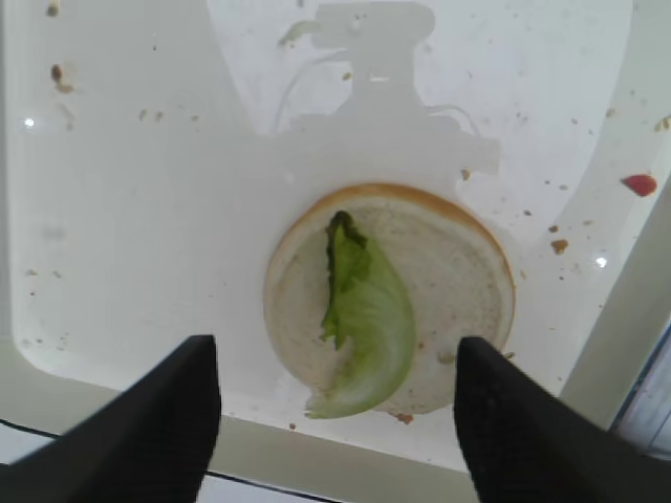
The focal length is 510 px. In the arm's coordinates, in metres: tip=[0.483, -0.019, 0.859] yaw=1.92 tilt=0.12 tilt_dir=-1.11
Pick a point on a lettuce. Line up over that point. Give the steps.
Lettuce: pixel (368, 326)
Going straight down, the gripper lands at: (358, 257)
Gap right in the picture ≈ 0.004 m
Gap up in the picture ≈ -0.028 m
Picture right, in the arm's axes = (cos(yaw), sin(yaw)) = (cos(1.92), sin(1.92)) = (-0.342, 0.940)
Picture up, in the arm's axes = (-sin(yaw), cos(yaw)) = (-0.940, -0.342)
Move = gap right · picture right + gap up · picture up = 0.004 · (-0.342, 0.940) + (-0.028) · (-0.940, -0.342) = (0.025, 0.013) m
Goal = tip + move = (0.483, -0.019) + (0.025, 0.013) = (0.508, -0.006) m
Distance to move = √(0.025² + 0.013²) = 0.028 m
Already lined up (within 0.02 m)? 0.028 ≥ 0.02, so no
